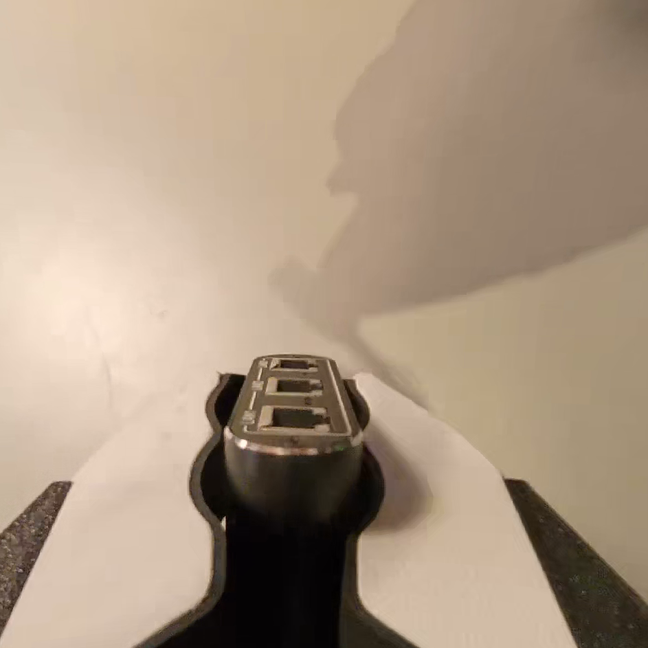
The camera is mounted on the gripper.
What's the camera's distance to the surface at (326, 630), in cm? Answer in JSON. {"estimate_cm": 8.4}
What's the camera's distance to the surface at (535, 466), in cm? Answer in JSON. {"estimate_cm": 15.3}
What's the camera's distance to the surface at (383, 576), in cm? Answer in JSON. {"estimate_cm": 7.1}
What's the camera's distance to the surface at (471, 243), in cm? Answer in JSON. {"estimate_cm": 19.2}
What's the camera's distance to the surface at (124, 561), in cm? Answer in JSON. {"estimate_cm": 7.1}
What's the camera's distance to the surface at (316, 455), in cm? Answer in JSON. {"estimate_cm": 7.7}
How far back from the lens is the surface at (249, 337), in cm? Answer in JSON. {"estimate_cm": 19.2}
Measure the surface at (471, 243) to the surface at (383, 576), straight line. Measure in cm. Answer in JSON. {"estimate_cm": 13.9}
